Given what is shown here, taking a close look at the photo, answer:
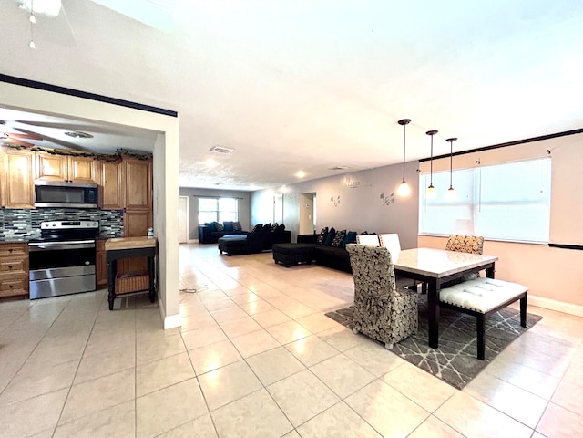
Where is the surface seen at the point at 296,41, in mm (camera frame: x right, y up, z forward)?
(33, 1156, 1538)

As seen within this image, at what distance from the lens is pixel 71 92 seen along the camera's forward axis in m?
2.18

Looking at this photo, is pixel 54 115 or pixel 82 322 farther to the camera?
pixel 82 322

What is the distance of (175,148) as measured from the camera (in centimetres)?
268

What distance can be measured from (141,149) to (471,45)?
14.9 feet

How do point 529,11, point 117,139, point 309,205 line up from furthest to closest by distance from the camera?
point 309,205 → point 117,139 → point 529,11

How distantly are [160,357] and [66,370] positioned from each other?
0.69m

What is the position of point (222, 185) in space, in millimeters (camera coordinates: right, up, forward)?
(-2696, 1303, 9242)

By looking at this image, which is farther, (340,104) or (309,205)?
(309,205)

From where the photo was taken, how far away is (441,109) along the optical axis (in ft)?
8.32

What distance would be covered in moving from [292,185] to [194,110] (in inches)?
241

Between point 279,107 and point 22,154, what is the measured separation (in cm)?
392

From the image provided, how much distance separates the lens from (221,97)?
91.1 inches

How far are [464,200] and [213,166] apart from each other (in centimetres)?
525

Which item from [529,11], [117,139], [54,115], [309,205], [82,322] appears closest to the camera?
[529,11]

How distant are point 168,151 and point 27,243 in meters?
2.72

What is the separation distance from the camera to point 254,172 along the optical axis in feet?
21.3

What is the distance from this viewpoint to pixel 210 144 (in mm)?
3898

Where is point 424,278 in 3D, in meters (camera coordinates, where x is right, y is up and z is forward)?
(1.34, -0.60, 2.39)

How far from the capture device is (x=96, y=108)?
2295 mm

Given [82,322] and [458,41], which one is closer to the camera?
[458,41]

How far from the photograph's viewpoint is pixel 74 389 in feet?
5.69

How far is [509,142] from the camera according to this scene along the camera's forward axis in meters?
3.66
